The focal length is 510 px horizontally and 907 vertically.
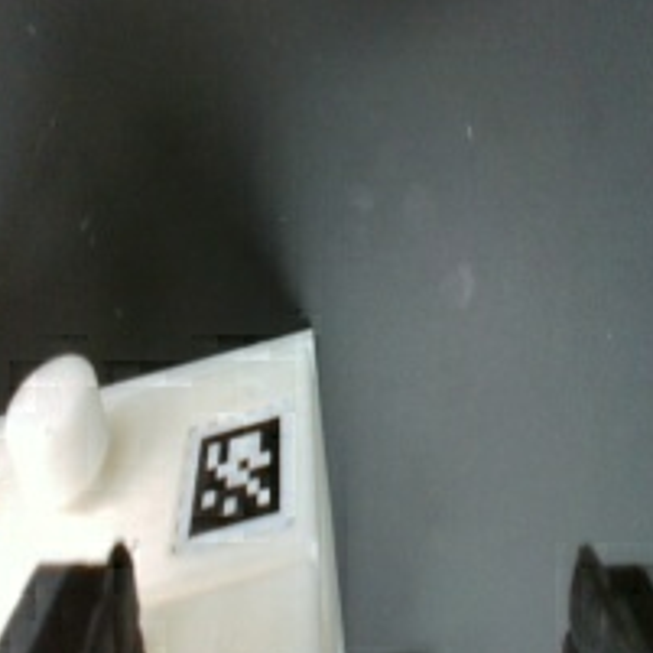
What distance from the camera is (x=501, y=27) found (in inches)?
4.86

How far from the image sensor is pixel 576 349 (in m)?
0.150

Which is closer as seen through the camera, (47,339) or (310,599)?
(310,599)

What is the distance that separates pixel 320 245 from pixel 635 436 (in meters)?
0.106

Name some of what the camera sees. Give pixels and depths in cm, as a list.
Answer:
- round knob (50, 427): 10.6 cm
- tag (245, 475): 11.4 cm

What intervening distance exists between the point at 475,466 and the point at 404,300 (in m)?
0.042

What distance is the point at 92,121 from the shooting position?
0.403 feet

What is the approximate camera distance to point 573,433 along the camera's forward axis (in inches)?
6.24

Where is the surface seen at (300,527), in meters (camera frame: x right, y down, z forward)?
(-0.005, 0.023, 0.103)

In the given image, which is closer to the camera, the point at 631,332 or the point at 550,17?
the point at 550,17

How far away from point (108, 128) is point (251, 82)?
0.035 metres

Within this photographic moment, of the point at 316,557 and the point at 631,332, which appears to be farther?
the point at 631,332

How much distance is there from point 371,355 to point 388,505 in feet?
0.105

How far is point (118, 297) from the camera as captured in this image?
0.446 feet

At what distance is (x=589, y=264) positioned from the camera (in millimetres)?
143

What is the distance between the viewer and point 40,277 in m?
0.133

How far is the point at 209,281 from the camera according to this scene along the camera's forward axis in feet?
0.447

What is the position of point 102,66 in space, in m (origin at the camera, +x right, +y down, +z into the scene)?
(-0.052, -0.034, 0.119)
